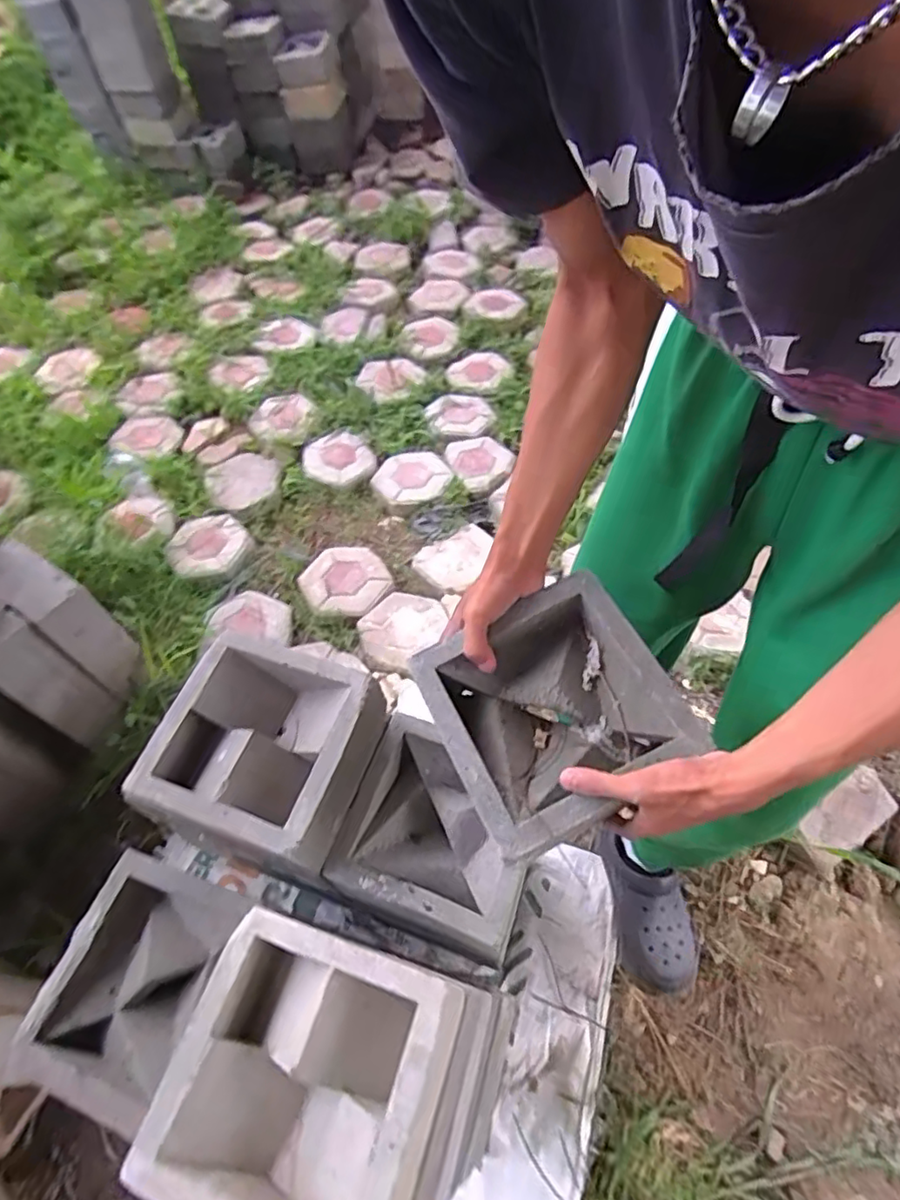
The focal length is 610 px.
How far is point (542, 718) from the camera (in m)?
0.514
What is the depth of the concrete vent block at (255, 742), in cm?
67.1
